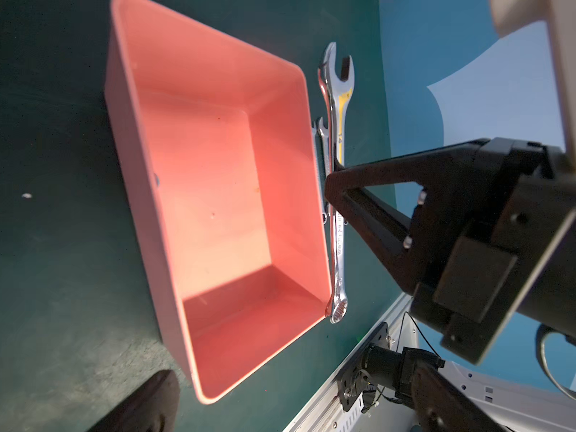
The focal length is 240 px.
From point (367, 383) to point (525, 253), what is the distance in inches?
18.90

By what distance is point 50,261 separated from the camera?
0.17 metres

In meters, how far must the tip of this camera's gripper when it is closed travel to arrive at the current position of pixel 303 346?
0.28

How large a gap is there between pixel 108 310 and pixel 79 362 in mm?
35

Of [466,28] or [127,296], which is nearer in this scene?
[127,296]

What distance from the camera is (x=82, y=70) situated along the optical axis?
0.18 m

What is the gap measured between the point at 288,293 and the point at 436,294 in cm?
22.2

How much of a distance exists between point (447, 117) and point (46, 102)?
62.3 cm

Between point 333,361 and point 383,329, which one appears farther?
point 383,329

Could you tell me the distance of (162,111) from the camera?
219mm

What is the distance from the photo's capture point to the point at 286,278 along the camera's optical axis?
29.9cm

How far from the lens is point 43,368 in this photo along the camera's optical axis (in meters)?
0.17

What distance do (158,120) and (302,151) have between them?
13.4 cm

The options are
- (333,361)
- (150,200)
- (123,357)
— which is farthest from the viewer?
(333,361)

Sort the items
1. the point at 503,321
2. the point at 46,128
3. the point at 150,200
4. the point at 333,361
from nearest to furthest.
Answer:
the point at 503,321
the point at 150,200
the point at 46,128
the point at 333,361

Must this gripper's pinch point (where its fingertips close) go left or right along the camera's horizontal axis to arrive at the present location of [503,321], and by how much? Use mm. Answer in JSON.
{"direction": "right", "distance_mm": 70}

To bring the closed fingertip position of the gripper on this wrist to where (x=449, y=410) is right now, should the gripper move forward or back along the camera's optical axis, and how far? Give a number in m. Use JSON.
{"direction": "back", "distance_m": 0.025}

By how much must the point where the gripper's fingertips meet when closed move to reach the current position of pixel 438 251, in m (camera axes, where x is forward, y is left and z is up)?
(0.007, -0.061, 0.039)

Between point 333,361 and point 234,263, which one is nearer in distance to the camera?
point 234,263

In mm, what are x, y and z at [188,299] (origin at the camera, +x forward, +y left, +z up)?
(229, 93, -74)

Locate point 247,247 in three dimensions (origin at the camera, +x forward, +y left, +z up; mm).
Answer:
(282, 46, -35)

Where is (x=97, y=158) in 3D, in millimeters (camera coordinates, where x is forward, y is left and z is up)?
(189, 142, 40)

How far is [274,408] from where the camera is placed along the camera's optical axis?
1.002 ft

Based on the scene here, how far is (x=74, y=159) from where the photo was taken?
0.18 meters

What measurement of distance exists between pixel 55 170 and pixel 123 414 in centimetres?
17.3

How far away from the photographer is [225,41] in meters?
0.17

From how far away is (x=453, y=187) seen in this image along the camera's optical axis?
9.5 centimetres
